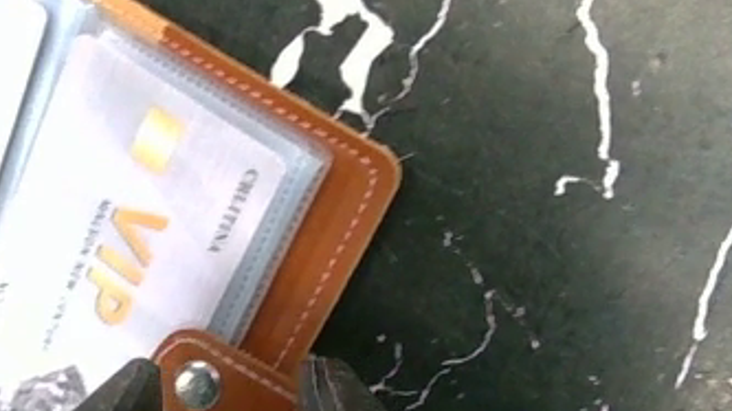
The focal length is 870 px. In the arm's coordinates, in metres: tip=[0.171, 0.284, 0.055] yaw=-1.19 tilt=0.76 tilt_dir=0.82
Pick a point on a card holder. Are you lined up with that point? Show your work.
Card holder: pixel (56, 80)
Going straight down, the gripper lands at: (260, 348)
Error right in the picture ≈ -0.048 m
Error up in the picture ≈ 0.050 m
Picture right, in the arm's axes = (cos(yaw), sin(yaw)) = (cos(-1.19), sin(-1.19)) = (0.372, -0.928)
Picture up, in the arm's axes = (-sin(yaw), cos(yaw)) = (0.928, 0.372)
Move = error right · picture right + error up · picture up = -0.048 · (0.372, -0.928) + 0.050 · (0.928, 0.372) = (0.029, 0.063) m
Goal = tip + move = (0.171, 0.284) + (0.029, 0.063) = (0.200, 0.347) m
Length of the move = √(0.029² + 0.063²) = 0.069 m
Lined up (within 0.02 m)? 0.069 ≥ 0.02, so no
